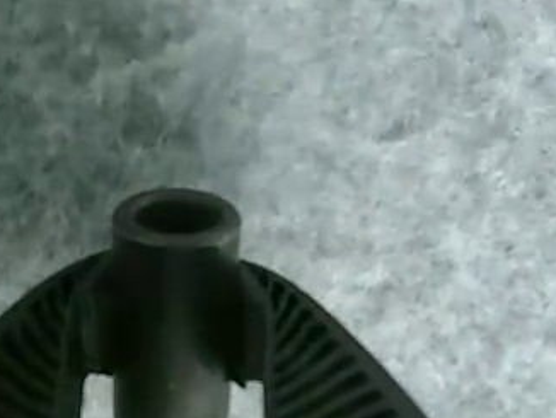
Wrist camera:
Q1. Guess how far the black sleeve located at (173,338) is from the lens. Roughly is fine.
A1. 11 centimeters

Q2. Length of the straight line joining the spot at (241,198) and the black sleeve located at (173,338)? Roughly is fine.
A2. 5 centimeters

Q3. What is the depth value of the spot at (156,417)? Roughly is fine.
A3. 11 centimeters

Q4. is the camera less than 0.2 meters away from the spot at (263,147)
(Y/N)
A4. Y

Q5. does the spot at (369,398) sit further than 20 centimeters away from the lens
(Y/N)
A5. N

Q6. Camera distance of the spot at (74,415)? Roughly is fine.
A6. 10 centimeters

